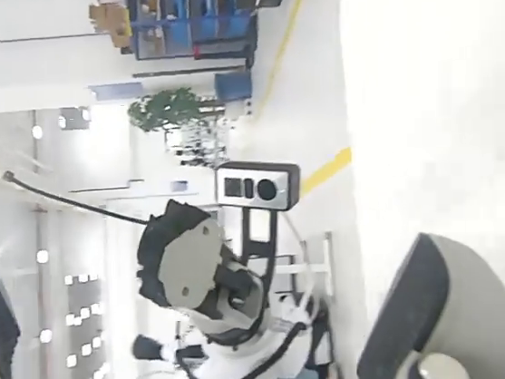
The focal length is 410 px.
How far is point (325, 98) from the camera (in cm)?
277.8
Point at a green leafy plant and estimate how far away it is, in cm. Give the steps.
Pixel: (170, 108)
Endpoints: (130, 118), (202, 100)
Size in pixels = √((202 − 130)² + (118 − 100)²) = 74 px
Physical size ≈ 112.6 cm
Depth = focal length × physical size ÷ size in pixels = 410 × 112.6 ÷ 74 = 623.9 cm
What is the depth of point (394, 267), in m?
0.427
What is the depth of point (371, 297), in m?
0.501
